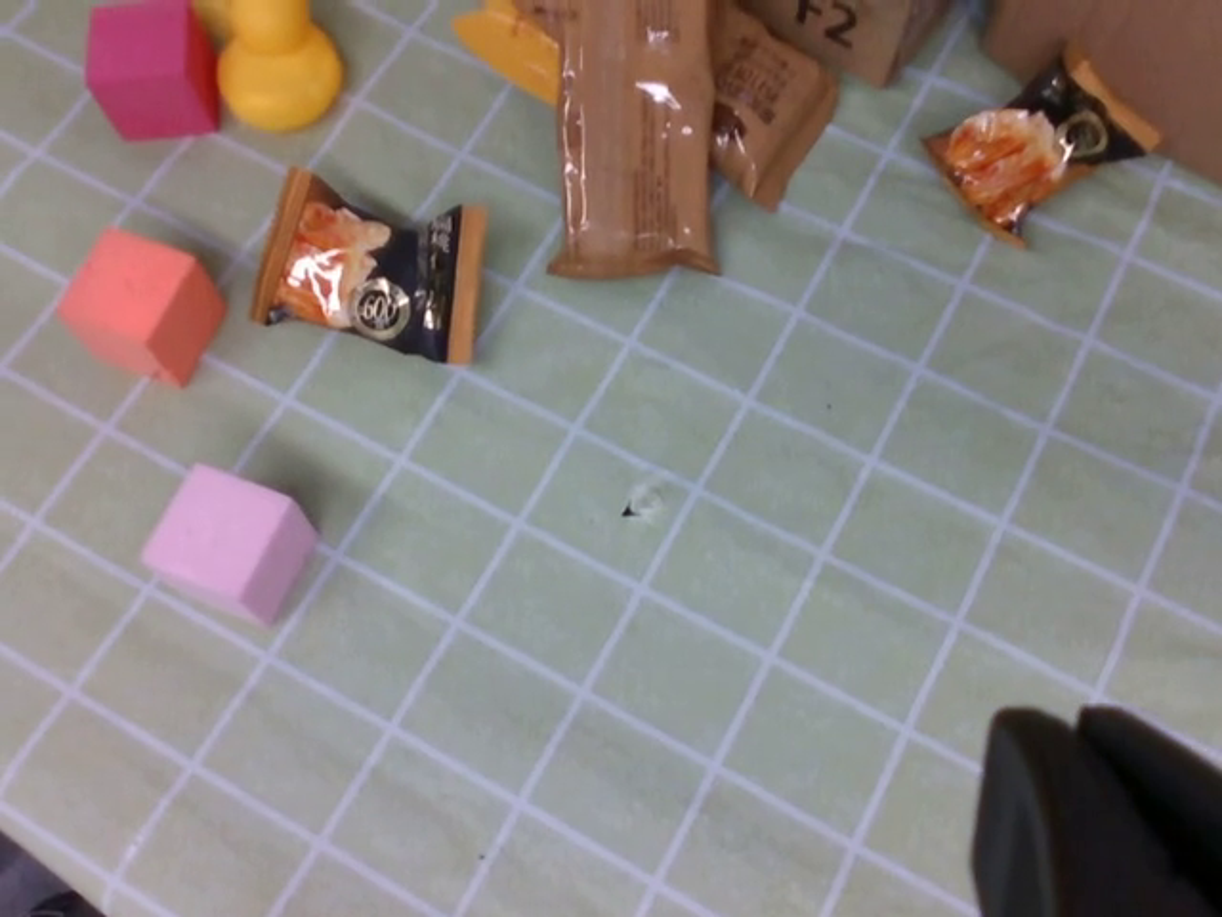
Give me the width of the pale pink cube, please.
Approximately 5 cm.
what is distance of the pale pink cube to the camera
Approximately 36 cm.
